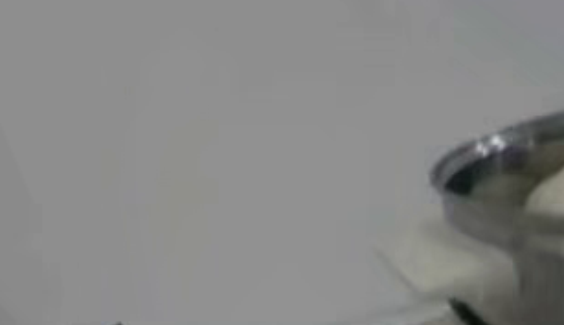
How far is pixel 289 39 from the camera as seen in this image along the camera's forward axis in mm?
614

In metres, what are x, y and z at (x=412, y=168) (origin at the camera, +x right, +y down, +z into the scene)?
(0.131, 0.007, 0.637)

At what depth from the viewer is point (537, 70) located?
0.66 metres

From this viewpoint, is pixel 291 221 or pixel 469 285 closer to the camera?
pixel 469 285

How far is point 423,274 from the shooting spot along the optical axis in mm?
305

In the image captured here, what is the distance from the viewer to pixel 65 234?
0.62 m

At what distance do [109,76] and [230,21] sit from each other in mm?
134

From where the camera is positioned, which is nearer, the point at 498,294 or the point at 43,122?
the point at 498,294

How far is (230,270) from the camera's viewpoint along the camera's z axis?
63.8 centimetres

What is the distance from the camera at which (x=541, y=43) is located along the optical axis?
654 mm

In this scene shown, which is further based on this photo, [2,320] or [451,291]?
[2,320]

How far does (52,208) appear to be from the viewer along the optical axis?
2.035 ft

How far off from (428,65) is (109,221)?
36.3 cm

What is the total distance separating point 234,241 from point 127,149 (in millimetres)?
147

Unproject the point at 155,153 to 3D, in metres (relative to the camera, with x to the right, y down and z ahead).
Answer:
(-0.132, -0.009, 0.619)

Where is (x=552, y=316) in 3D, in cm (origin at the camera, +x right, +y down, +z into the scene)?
(11.8, 6.8, 27.5)

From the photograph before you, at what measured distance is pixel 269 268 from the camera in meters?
0.64

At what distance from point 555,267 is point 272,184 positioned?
1.264 feet

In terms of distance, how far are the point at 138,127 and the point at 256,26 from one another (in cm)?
15.6

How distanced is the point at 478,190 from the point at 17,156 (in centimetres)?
45.3

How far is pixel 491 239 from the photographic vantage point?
29.7cm
